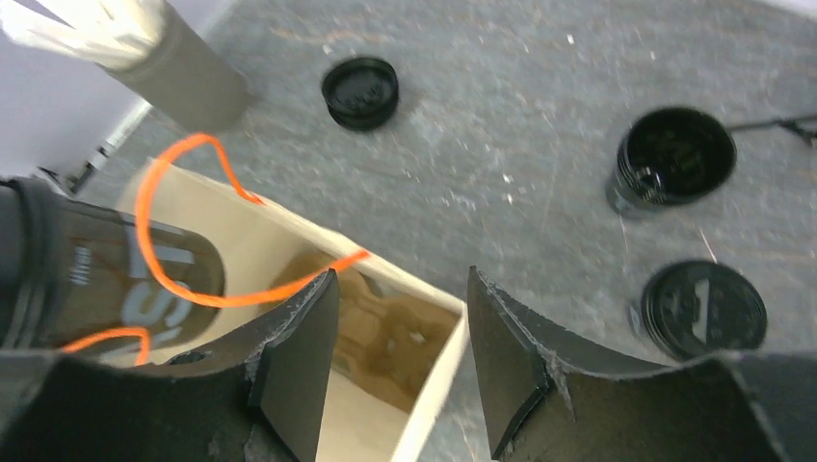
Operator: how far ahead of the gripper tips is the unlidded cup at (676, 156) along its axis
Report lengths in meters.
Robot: ~0.232 meters
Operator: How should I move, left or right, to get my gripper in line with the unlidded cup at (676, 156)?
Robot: Right
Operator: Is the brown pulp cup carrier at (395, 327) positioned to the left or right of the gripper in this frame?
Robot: Left
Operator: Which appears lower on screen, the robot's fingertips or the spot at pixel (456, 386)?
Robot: The spot at pixel (456, 386)
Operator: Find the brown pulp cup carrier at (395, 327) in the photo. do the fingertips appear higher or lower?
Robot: Higher
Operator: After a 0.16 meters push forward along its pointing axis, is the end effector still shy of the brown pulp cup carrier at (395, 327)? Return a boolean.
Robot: False
